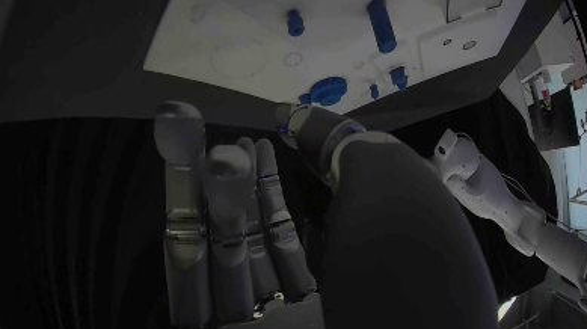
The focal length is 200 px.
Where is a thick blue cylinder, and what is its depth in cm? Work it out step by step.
Position in the image: (378, 11)
Edge pixels: (374, 0), (389, 51)
Size in the image = sqrt((389 - 374)^2 + (51 - 0)^2) = 53 px
Real size ≈ 3.9 cm
Depth = focal length * real size / size in the image = 200 * 3.9 / 53 = 14.7 cm
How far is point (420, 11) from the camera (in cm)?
17.5
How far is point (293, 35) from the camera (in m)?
0.145
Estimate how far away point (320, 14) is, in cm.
14.8
